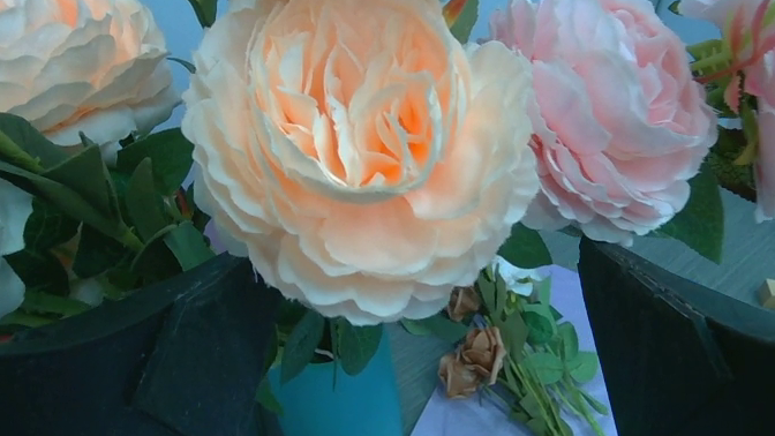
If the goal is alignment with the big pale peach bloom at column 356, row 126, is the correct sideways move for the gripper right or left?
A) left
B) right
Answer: A)
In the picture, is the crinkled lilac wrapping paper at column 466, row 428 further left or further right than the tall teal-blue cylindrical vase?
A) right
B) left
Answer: A)
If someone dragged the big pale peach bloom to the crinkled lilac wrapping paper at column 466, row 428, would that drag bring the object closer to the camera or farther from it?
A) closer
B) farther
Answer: B)
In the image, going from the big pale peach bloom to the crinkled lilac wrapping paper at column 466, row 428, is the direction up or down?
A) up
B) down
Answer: B)
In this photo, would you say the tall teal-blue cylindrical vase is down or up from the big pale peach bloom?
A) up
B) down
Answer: B)
